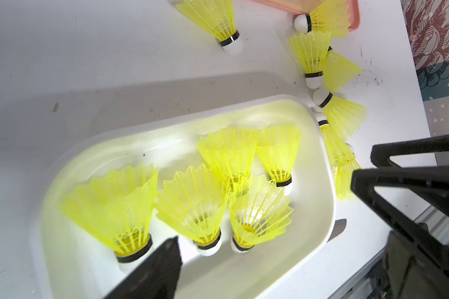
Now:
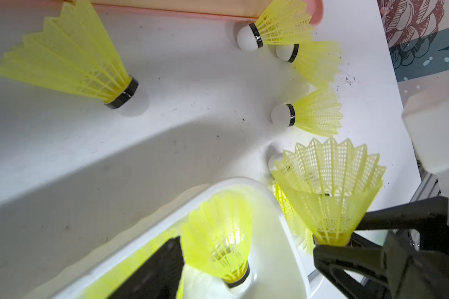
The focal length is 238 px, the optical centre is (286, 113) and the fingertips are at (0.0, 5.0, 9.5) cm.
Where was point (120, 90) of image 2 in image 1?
[228, 35]
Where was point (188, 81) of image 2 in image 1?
[262, 45]
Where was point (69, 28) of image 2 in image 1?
out of view
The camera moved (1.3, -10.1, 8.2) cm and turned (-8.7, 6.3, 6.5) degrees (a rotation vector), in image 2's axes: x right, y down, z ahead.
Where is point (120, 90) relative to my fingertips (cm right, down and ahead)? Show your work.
Same point in image 1: (228, 35)
Lens distortion: small, but non-square pixels can throw off triangulation
Depth ≈ 16.8 cm
Right of the camera = (x - centre x) · depth / focal length = (120 - 286) · 16.8 / 238 = -11.7 cm
Down from the camera = (y - centre y) · depth / focal length = (90 - 113) · 16.8 / 238 = -1.6 cm
From the fingertips = (right, down, depth) - fingertips = (-11.7, -1.6, 16.8) - (0.0, 5.0, 9.5) = (-11.7, -6.6, 7.3) cm
If I closed now, would that point be between the fingertips? no
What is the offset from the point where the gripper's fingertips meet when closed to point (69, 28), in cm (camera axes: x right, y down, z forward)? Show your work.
Same point in image 1: out of view, so can't triangulate
Depth ≈ 14.1 cm
Right of the camera ≈ -12.9 cm
Down from the camera ≈ -4.7 cm
From the fingertips = (right, down, depth) - fingertips = (-12.9, -4.7, 14.1) - (0.0, 5.0, 9.5) = (-12.9, -9.7, 4.6) cm
If I closed now, would that point be between the fingertips? no
